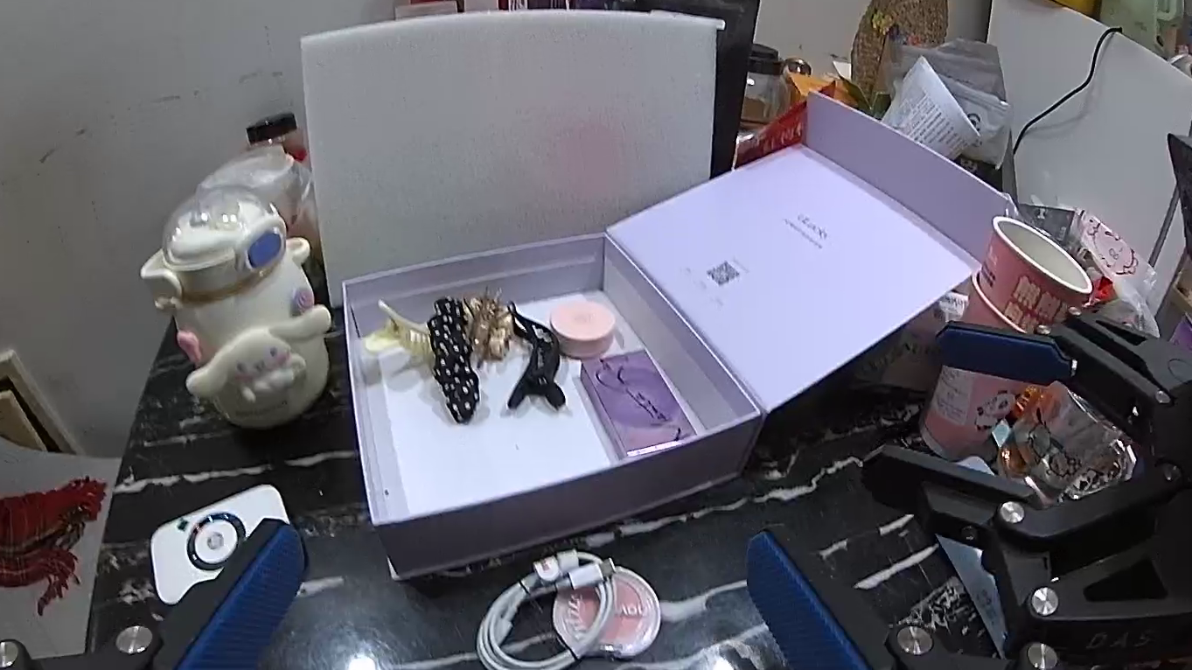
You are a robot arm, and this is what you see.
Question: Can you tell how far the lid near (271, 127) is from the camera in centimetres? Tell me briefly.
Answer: Maybe 50.1 centimeters.

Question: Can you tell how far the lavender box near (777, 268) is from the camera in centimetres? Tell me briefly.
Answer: Maybe 34.4 centimeters.

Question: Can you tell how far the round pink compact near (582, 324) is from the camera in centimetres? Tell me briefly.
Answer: Maybe 40.0 centimeters.

